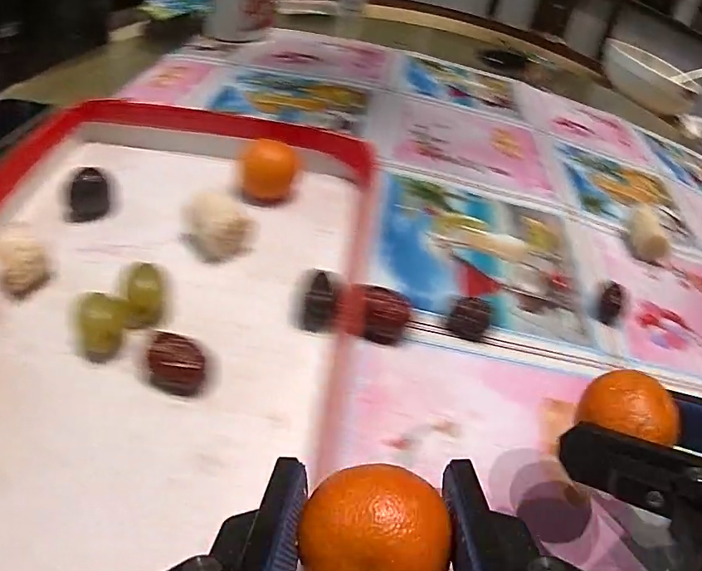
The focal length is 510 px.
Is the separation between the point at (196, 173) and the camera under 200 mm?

no

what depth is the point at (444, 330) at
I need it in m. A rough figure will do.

approximately 0.24 m

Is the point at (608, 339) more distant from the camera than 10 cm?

yes

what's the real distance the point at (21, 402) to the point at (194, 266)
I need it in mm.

approximately 104 mm

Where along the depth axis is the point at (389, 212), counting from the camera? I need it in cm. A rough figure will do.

approximately 31 cm

